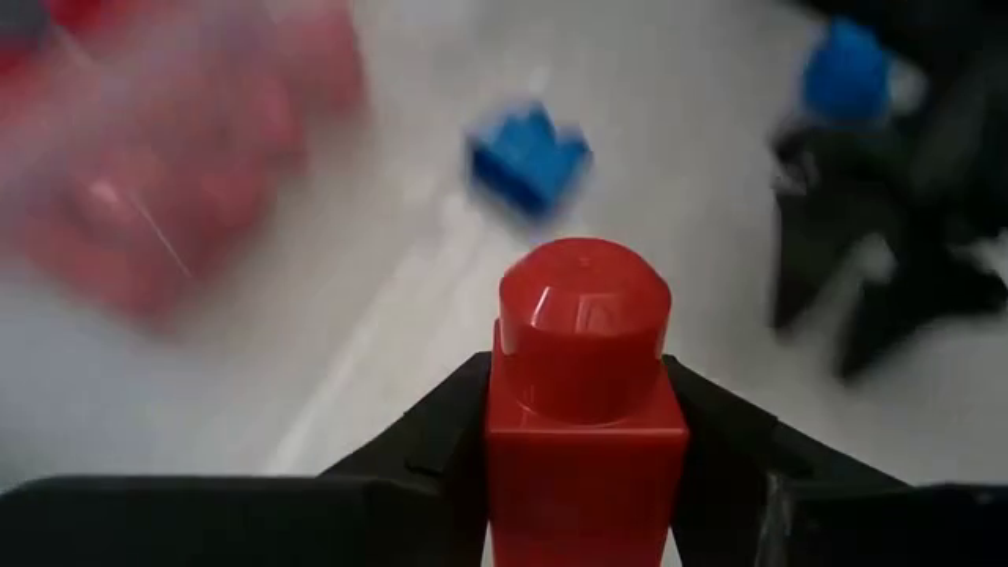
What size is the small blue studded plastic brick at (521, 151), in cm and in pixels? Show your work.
Physical span: about 5.9 cm
Edge pixels: (488, 129), (571, 186)
Span in pixels = sqrt((571 - 488)^2 + (186 - 129)^2) = 101 px
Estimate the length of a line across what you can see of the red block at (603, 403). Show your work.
Physical span: about 2.9 cm
Edge pixels: (489, 403), (676, 403)
Span in pixels = 676 - 489 = 187 px
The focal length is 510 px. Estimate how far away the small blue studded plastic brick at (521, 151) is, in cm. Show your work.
Depth = focal length * physical span / span in pixels = 510 * 5.9 / 101 = 29.8 cm
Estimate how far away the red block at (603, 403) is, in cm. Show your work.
Depth = focal length * physical span / span in pixels = 510 * 2.9 / 187 = 7.9 cm
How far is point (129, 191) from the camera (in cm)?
19.8
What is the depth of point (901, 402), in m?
0.306
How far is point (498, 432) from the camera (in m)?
0.076
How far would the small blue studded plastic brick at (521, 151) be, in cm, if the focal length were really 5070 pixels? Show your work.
Depth = focal length * physical span / span in pixels = 5070 * 5.9 / 101 = 296.2 cm
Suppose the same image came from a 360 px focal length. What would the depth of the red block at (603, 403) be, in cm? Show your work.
Depth = focal length * physical span / span in pixels = 360 * 2.9 / 187 = 5.6 cm
